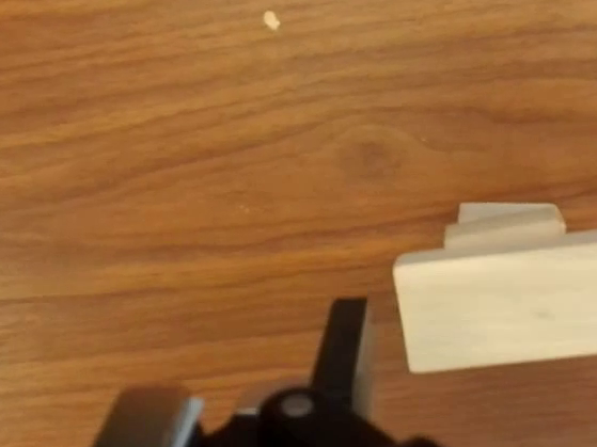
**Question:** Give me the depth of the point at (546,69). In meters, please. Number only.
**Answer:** 0.229

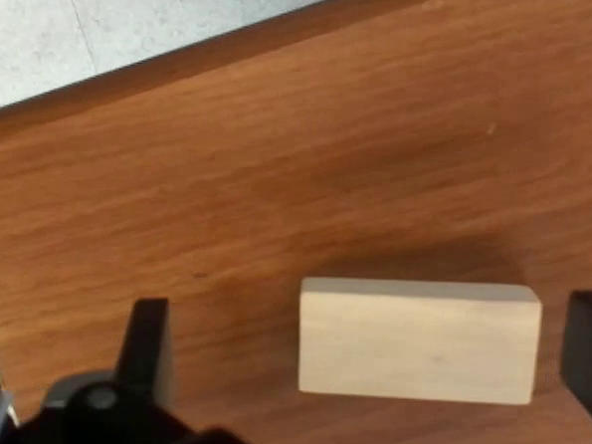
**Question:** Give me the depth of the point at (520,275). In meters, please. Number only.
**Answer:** 0.203

